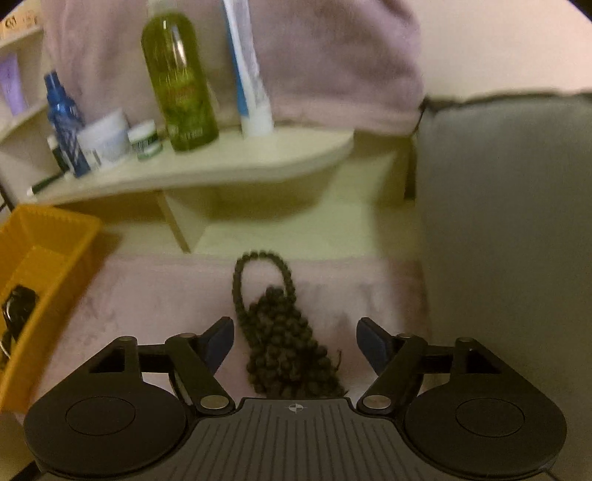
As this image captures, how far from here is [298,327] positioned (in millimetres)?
165

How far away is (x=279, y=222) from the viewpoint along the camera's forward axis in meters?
0.24

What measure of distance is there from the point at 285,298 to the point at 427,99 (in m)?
0.20

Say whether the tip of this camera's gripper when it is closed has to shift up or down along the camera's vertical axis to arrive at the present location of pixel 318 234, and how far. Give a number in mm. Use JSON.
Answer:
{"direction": "up", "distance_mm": 48}

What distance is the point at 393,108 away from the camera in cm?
16.4

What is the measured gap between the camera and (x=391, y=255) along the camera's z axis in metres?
0.20

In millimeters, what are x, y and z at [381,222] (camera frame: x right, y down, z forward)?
(82, -23, 222)

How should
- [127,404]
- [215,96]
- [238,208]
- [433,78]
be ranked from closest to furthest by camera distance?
[127,404] → [433,78] → [215,96] → [238,208]

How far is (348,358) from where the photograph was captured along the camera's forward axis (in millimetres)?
148

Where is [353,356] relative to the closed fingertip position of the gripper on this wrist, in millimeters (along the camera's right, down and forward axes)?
(38, 34, 19)

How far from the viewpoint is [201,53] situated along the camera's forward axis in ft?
0.53

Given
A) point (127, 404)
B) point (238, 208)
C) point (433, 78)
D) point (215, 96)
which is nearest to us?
point (127, 404)

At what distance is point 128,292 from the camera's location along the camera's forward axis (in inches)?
8.41

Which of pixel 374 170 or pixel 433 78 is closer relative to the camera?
pixel 433 78

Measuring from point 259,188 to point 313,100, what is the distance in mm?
120

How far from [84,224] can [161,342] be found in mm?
192

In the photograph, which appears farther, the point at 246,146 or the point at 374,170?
the point at 374,170

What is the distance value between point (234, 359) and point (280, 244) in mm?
109

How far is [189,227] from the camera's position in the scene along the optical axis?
9.47 inches

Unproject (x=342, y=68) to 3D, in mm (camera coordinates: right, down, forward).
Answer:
(38, -138, 154)

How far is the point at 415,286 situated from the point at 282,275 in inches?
4.11

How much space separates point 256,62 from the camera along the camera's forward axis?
0.16 meters

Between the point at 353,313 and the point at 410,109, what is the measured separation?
163mm

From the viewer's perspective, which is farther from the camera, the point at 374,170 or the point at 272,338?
the point at 374,170

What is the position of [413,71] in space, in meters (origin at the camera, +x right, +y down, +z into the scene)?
(0.090, -0.132, 0.138)

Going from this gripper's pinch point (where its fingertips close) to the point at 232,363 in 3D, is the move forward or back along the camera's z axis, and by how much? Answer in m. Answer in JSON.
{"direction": "forward", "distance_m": 0.029}

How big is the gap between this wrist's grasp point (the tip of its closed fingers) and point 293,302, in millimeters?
52
